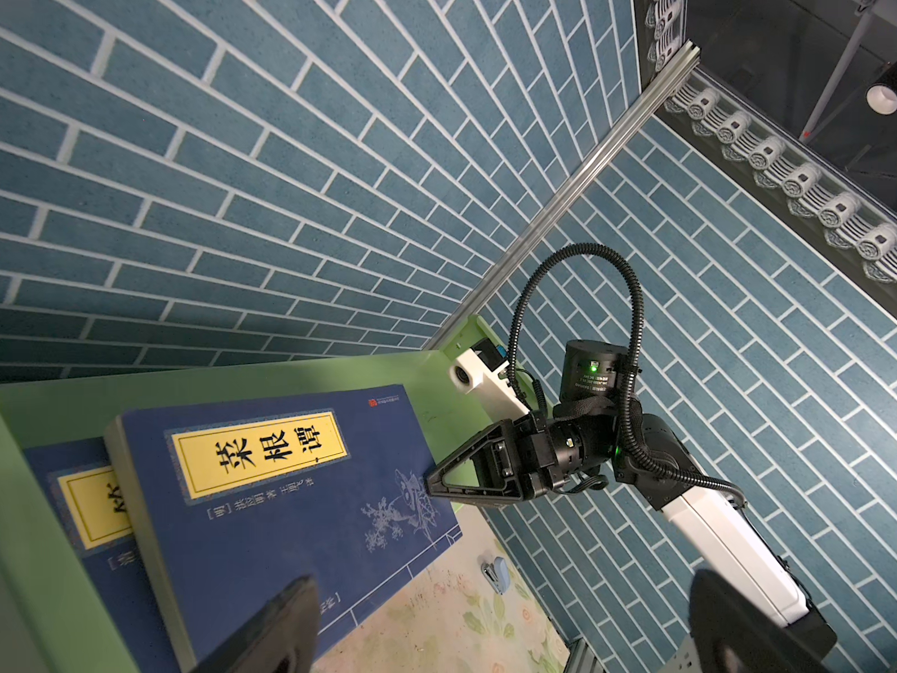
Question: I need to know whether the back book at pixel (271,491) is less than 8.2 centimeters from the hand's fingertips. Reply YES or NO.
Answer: NO

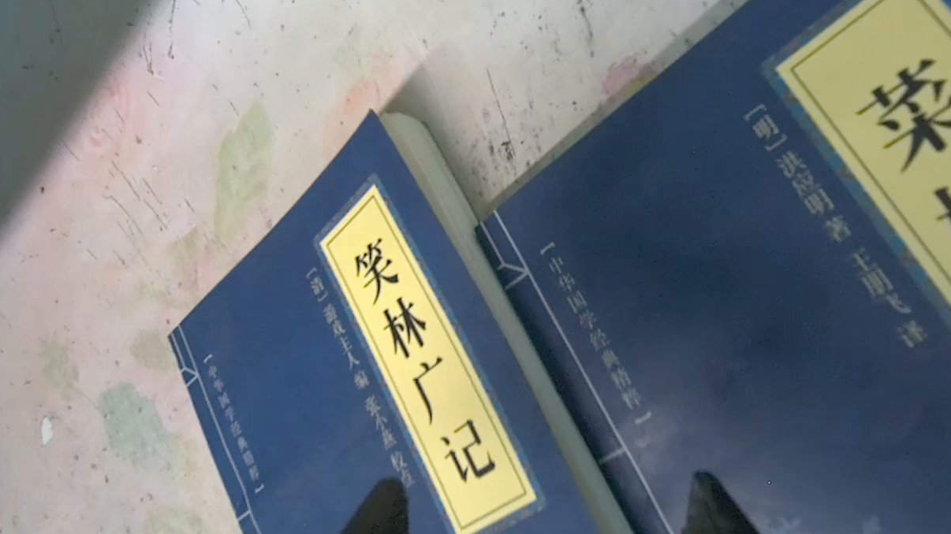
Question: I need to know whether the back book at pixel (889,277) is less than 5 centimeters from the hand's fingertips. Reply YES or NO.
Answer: NO

